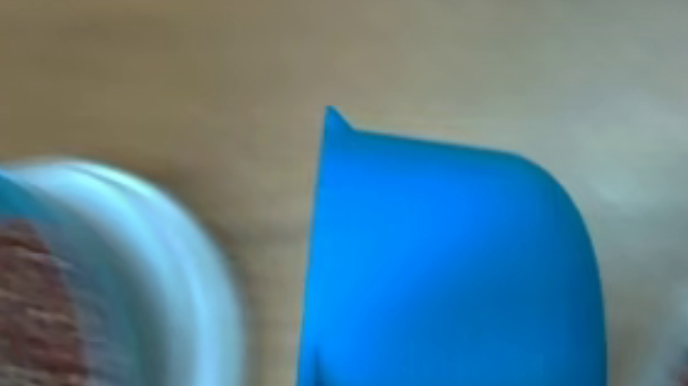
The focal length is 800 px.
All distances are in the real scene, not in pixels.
The spot at pixel <640, 1> lies at a distance from the spot at pixel <473, 311> of about nine inches.
The spot at pixel <372, 62> and the spot at pixel <573, 92> sit about three inches from each other.
The distance of the spot at pixel <482, 367> from the spot at pixel <482, 116> is about eight inches.
